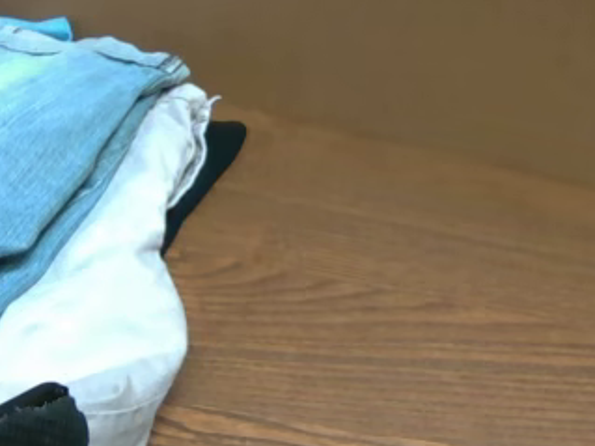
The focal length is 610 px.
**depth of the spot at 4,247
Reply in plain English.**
Depth: 30.5 cm.

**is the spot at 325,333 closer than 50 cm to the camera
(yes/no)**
Yes

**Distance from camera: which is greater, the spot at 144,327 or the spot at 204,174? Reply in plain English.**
The spot at 204,174, by depth.

